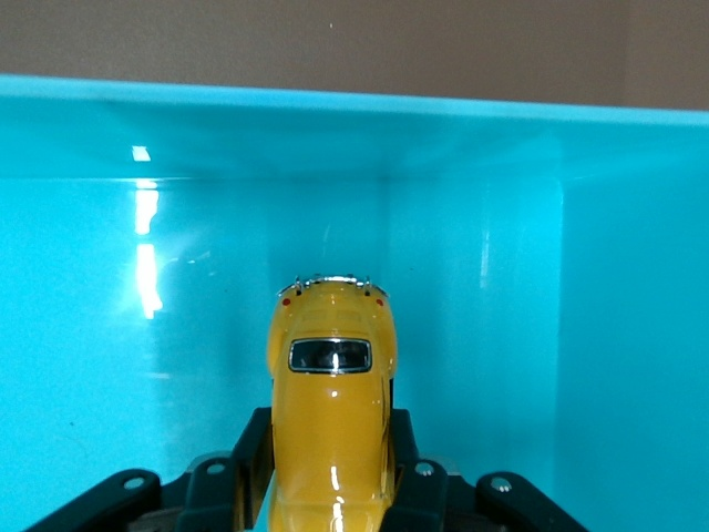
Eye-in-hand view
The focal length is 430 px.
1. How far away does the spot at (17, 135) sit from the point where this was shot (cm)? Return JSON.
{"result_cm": 11.2}
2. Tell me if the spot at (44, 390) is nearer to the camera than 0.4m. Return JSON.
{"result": true}
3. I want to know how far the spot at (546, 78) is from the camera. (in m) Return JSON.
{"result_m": 0.225}
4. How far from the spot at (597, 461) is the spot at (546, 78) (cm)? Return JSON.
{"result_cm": 20.9}
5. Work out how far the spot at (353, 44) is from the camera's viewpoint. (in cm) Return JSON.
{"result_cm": 19.6}
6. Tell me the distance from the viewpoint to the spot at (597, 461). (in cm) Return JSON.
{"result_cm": 23.3}
